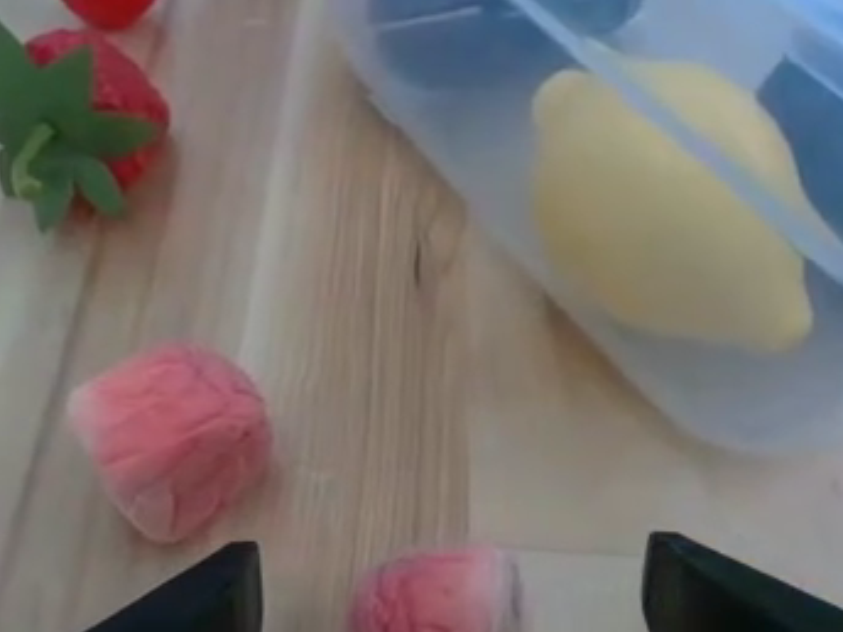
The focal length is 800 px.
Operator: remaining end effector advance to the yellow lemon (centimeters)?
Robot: 2.9 cm.
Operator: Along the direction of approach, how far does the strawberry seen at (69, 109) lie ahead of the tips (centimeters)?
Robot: 6.4 cm.
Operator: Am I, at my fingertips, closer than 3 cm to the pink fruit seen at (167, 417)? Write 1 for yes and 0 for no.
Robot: 0
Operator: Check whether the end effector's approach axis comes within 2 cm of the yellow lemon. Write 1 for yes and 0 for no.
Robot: 0
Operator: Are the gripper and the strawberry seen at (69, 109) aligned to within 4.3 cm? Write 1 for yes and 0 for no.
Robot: 0
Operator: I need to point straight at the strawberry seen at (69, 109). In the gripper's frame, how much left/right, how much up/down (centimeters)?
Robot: 6.8 cm to the left, 6.2 cm up.
